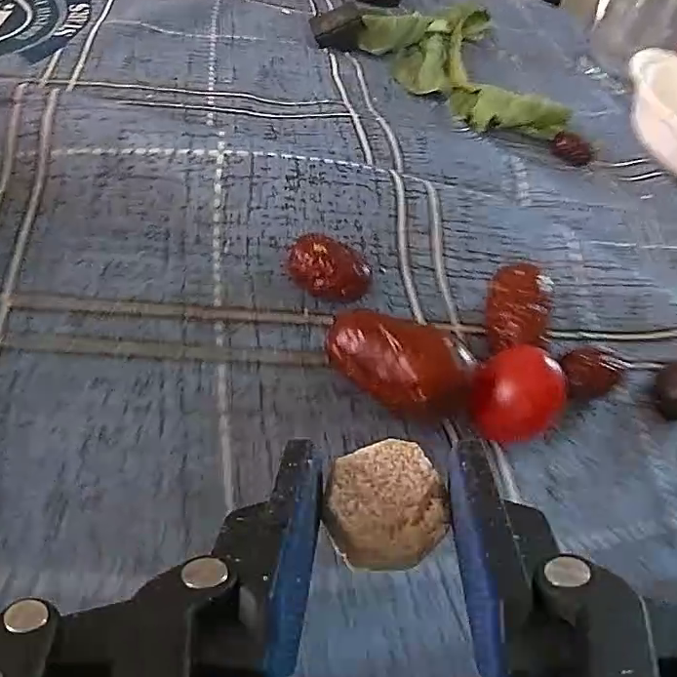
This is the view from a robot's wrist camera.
### Horizontal direction for moving the wrinkled date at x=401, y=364 to the red cherry tomato at x=521, y=390? (left/right)
right

### Would the red cherry tomato at x=521, y=390 be too wide for fingers opened to 3 in? Reply YES or NO.
NO

### From this view, does the wrinkled date appear narrower than 2.4 in? Reply YES or NO.
YES

